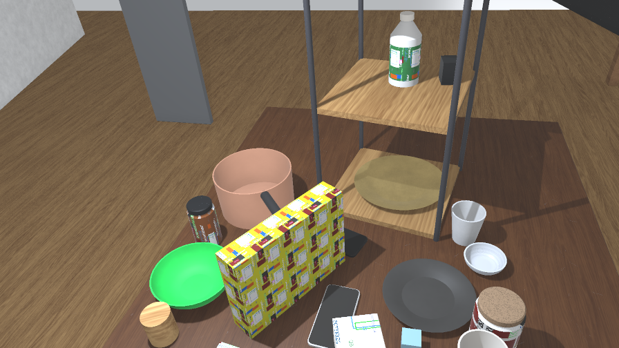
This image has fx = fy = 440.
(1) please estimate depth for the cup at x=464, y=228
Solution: Approximately 96.2 cm
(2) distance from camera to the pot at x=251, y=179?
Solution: Approximately 124.0 cm
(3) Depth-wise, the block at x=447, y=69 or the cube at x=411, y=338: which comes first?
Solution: The cube
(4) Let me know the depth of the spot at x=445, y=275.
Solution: Approximately 92.5 cm
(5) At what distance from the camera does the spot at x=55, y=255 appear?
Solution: Approximately 210.9 cm
